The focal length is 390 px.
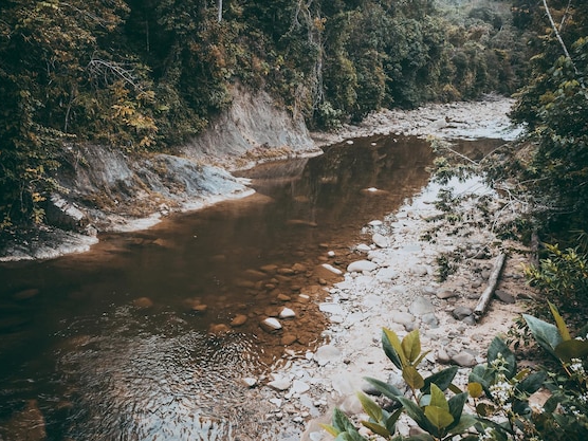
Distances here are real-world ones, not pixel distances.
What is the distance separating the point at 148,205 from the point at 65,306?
16.8 ft

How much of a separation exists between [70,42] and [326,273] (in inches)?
309

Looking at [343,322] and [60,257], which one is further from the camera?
[60,257]

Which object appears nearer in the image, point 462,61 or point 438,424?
point 438,424

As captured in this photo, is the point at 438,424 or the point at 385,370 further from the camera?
the point at 385,370

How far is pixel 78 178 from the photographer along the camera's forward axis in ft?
34.8

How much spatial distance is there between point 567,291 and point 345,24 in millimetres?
23506

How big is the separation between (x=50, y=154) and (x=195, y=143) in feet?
25.2

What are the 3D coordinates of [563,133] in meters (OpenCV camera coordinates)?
(4.04, -1.30, 5.75)

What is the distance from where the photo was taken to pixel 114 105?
461 inches

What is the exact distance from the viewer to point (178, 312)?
699cm

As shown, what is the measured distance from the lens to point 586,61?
6039 millimetres

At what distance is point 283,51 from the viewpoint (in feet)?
71.6

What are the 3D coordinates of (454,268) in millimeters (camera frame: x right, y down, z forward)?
(3104, 921, 7456)

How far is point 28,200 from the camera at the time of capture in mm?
8663

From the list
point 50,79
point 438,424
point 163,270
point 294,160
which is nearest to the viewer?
point 438,424

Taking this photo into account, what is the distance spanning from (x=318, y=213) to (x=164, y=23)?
954 cm

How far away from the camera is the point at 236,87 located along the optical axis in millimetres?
19246

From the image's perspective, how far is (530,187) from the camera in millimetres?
6756

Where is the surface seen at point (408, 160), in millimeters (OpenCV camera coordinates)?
(6215, -3261, 20882)

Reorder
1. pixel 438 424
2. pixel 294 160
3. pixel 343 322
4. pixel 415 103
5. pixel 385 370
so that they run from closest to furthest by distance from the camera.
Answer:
1. pixel 438 424
2. pixel 385 370
3. pixel 343 322
4. pixel 294 160
5. pixel 415 103

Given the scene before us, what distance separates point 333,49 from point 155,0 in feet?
42.6

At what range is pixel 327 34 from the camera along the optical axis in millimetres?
24244
